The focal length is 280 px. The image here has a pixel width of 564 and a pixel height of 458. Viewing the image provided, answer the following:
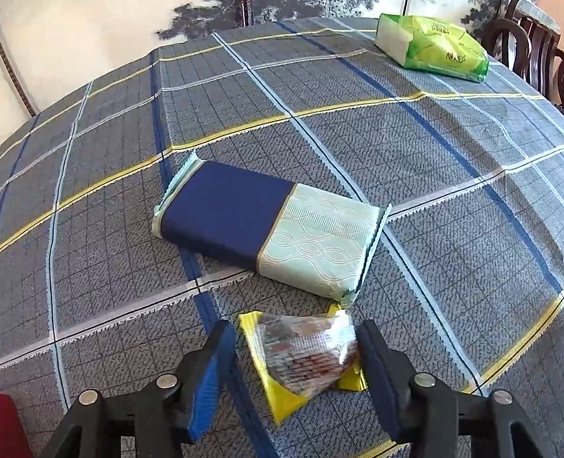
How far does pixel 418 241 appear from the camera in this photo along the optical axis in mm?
145

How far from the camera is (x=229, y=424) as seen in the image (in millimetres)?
99

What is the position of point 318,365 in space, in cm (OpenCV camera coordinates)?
(1.3, 4.9, 9.1)

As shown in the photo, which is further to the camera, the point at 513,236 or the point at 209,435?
the point at 513,236

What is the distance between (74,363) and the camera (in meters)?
0.11

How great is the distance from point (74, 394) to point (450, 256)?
0.745 feet

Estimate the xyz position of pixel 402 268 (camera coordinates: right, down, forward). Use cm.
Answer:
(6.3, 2.0, 13.7)

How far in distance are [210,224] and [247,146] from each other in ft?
0.26

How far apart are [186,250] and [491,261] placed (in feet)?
0.59

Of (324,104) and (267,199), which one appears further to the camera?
(324,104)

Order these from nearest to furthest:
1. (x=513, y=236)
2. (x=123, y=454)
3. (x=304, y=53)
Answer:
(x=123, y=454)
(x=513, y=236)
(x=304, y=53)

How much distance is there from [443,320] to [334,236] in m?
0.07

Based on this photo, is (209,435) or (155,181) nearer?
(209,435)

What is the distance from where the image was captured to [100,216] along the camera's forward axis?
0.542 feet

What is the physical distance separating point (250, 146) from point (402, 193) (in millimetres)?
107

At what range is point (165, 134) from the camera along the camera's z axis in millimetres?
204

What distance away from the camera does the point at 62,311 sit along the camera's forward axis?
0.13 metres

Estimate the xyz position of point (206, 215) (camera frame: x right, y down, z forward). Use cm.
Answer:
(-3.8, -0.7, 13.9)

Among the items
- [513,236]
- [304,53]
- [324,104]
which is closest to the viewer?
[513,236]

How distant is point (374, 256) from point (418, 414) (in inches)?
3.61

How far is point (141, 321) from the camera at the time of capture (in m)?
0.13

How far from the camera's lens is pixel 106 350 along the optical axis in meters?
0.12

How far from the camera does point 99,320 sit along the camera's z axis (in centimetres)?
12.5
